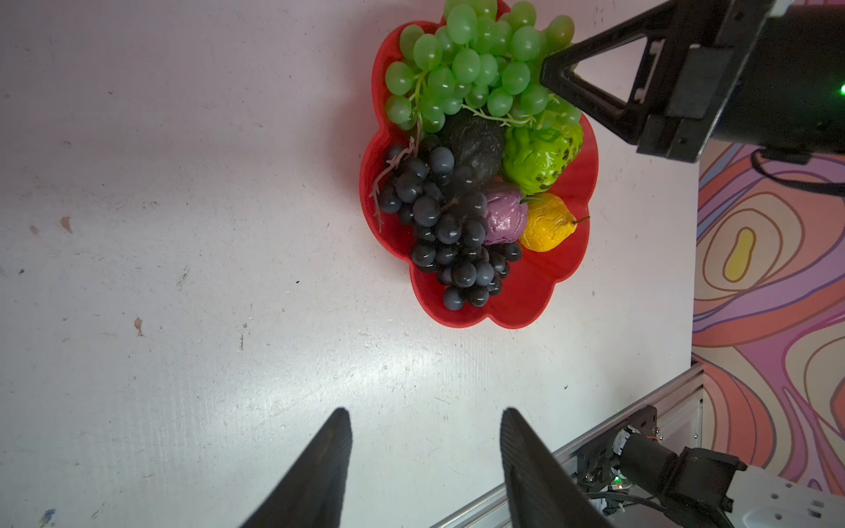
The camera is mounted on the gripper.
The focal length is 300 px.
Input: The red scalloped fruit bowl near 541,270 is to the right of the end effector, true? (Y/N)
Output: Y.
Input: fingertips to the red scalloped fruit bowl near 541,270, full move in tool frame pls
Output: 4.8 in to the right / 2.2 in down / 7.9 in forward.
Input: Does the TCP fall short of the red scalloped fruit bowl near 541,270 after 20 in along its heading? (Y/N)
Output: N.
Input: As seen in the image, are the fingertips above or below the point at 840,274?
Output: Below.
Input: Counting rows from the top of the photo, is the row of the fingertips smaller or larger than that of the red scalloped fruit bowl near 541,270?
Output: Larger.
